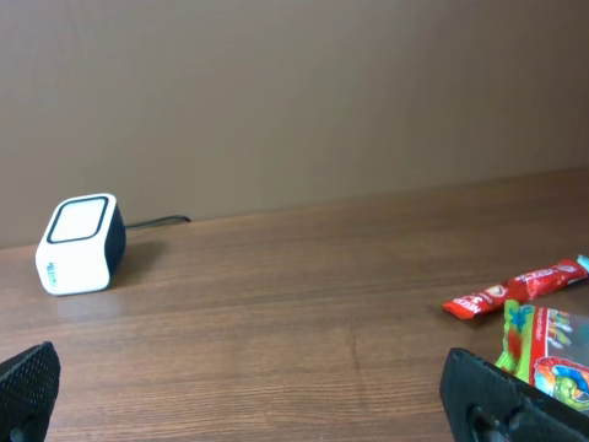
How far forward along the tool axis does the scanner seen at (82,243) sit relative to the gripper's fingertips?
I'd say 35.3cm.
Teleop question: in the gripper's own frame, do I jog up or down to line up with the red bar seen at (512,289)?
In the gripper frame, the vertical direction toward the red bar seen at (512,289) is down.
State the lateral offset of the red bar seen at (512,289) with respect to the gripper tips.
24.1cm right to line up with the red bar seen at (512,289).
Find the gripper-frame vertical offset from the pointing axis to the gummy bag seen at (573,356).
The gripper's vertical error to the gummy bag seen at (573,356), expressed in its own frame, is 12.5cm down.
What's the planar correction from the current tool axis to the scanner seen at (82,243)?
To center the scanner seen at (82,243) on the tool axis, the gripper moves 20.6cm left and 15.6cm down.
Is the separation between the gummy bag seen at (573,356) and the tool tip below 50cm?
yes
